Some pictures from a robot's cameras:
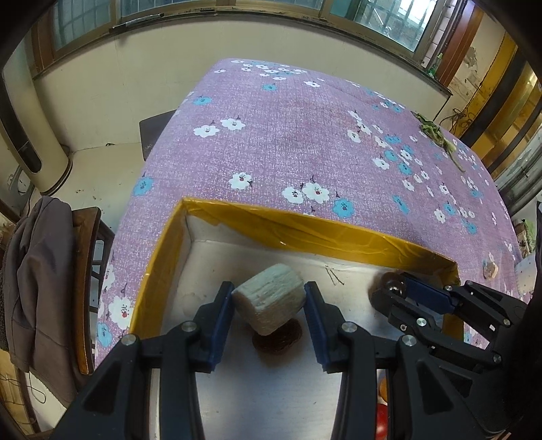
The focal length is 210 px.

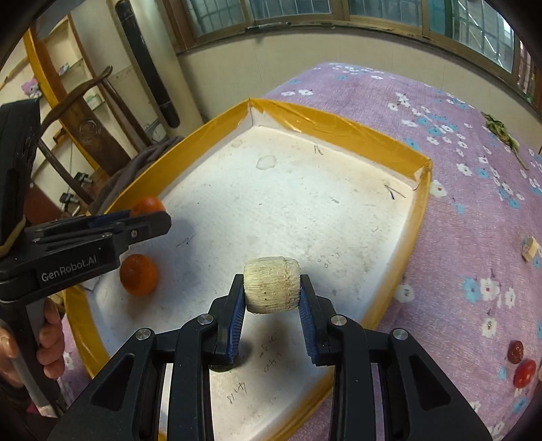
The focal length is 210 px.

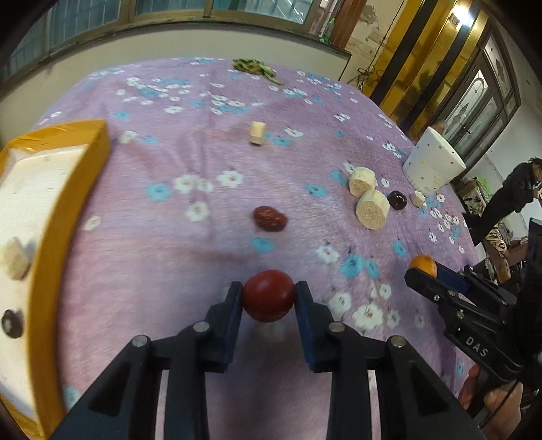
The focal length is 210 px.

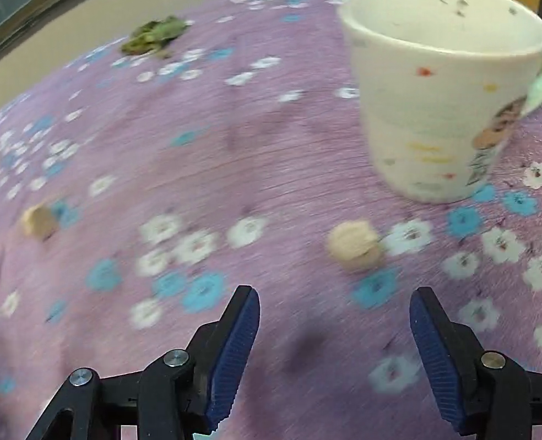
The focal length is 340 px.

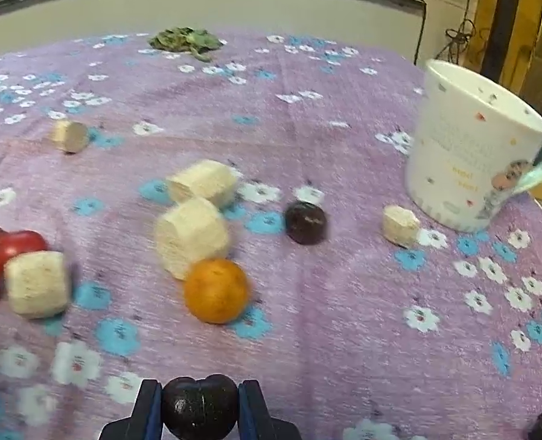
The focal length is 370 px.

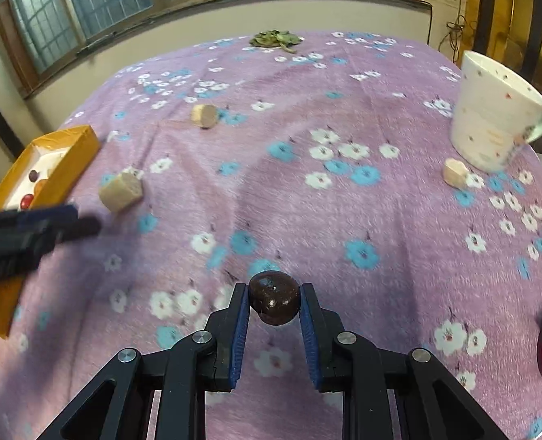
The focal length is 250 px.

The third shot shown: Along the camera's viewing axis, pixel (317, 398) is 0.115 metres out.
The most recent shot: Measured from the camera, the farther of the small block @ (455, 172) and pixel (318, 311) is the small block @ (455, 172).
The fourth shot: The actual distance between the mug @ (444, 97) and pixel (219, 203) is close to 0.151 metres.
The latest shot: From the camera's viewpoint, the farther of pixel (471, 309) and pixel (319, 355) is pixel (471, 309).
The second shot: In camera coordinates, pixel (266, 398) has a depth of 0.104 metres.
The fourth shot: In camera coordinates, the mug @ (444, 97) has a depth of 0.112 metres.
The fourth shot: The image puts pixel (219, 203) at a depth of 0.219 metres.
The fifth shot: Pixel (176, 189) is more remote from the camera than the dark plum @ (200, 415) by 0.123 metres.
